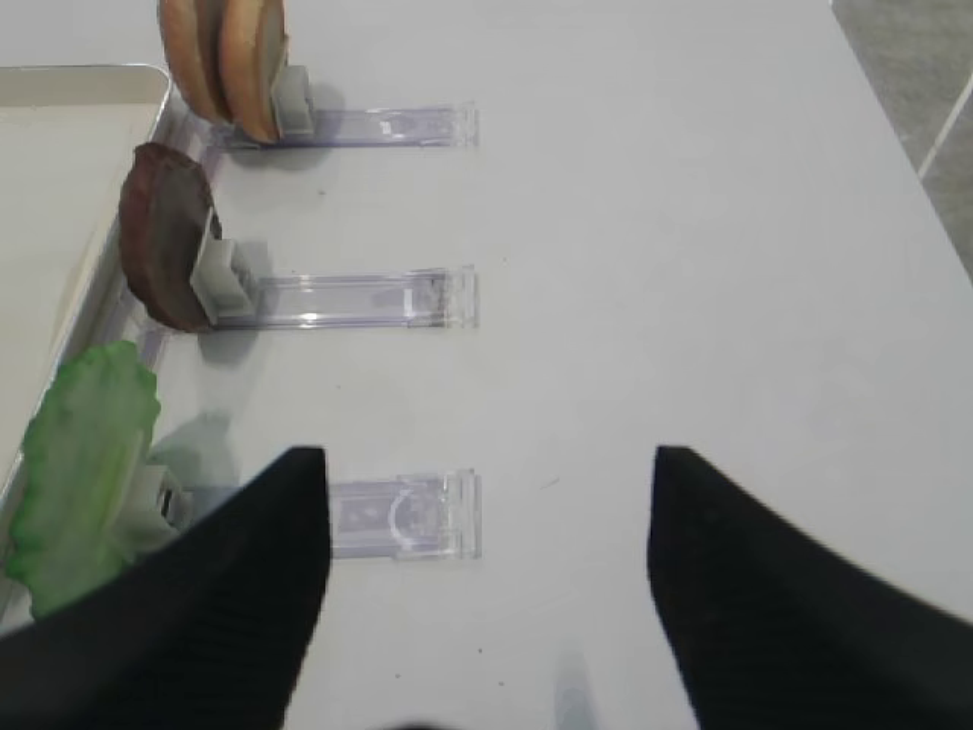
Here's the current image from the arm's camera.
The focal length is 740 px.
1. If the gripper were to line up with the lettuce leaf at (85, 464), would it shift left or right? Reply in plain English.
Looks like left.
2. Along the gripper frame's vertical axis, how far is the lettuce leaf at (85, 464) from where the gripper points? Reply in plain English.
Go 72 mm down.
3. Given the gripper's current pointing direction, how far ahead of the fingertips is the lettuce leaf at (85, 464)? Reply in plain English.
I'd say 130 mm.
